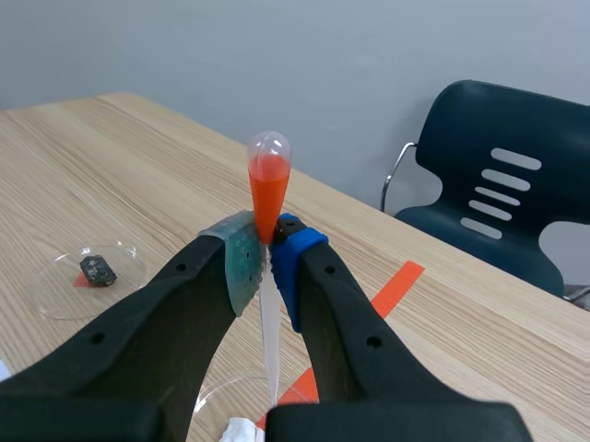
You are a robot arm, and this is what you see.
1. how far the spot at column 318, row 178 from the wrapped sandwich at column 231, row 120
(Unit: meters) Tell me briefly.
This photo doesn't show any wrapped sandwich.
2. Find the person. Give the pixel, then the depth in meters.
This image doesn't seem to have a person in it.
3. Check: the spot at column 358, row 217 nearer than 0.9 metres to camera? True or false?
True
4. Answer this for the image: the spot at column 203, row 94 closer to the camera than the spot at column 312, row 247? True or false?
False
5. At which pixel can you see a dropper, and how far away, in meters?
column 270, row 184, 0.086 metres
